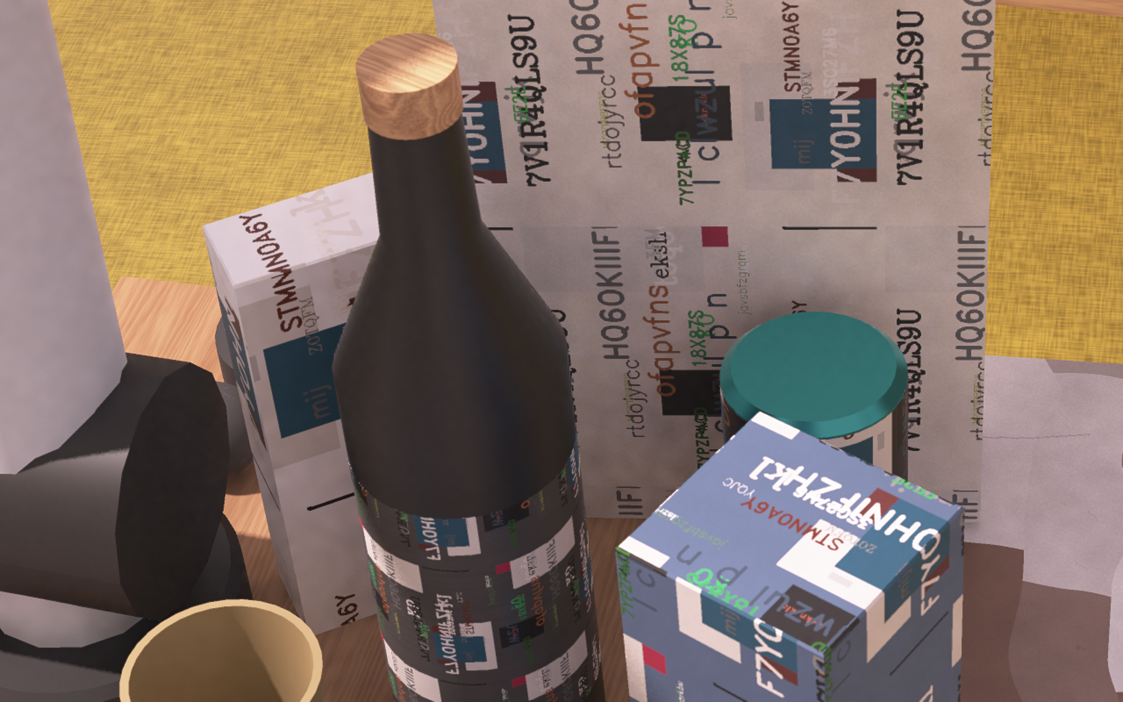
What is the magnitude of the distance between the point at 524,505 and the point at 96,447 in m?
0.16

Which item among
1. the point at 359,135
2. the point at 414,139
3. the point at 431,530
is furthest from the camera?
the point at 359,135

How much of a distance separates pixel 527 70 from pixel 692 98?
0.06 metres

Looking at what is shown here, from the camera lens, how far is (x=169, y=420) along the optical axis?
3.095 ft

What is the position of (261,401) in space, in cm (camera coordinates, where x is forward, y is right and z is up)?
(94.1, -10.6, -1.8)

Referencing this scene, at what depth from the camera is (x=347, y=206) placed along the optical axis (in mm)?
934

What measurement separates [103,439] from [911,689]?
302 millimetres

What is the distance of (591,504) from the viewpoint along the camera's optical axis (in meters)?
1.05

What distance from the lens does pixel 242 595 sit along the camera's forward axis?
1.01m

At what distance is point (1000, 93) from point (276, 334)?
1.45 m

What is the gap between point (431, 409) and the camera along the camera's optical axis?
824 mm

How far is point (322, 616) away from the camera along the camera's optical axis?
101.7 centimetres

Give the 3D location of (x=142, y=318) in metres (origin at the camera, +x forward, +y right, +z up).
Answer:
(1.175, -0.185, 0.014)

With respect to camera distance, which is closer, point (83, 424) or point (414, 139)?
point (414, 139)

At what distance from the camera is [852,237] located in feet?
3.12

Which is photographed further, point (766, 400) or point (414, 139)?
point (766, 400)

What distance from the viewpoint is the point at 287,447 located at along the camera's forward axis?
95.9cm

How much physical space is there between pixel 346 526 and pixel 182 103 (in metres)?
1.43

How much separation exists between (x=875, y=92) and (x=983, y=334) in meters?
0.12

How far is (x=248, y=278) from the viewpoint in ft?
2.98

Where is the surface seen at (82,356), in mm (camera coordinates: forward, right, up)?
(908, -164, -2)

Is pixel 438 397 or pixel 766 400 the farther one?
pixel 766 400

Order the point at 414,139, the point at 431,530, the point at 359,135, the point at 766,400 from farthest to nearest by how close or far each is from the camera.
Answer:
the point at 359,135, the point at 766,400, the point at 431,530, the point at 414,139
